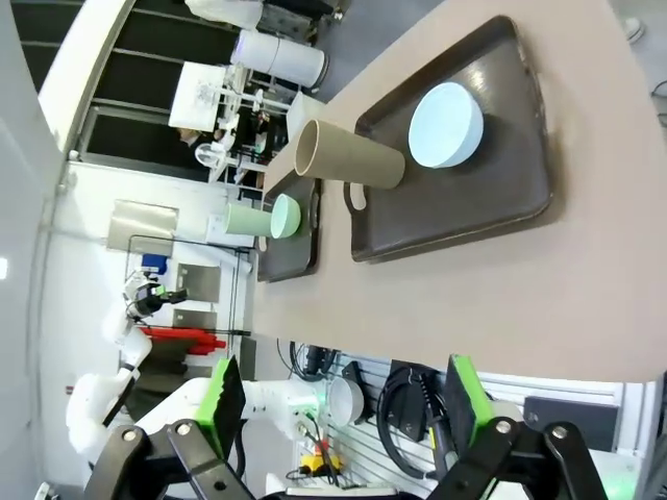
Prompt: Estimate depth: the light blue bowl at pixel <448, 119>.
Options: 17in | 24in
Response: 17in

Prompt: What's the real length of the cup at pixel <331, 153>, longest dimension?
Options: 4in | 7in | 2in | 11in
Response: 7in

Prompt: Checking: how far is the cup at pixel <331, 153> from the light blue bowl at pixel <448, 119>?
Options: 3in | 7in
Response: 7in

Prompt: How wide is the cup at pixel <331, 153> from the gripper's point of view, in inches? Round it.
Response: 3in.

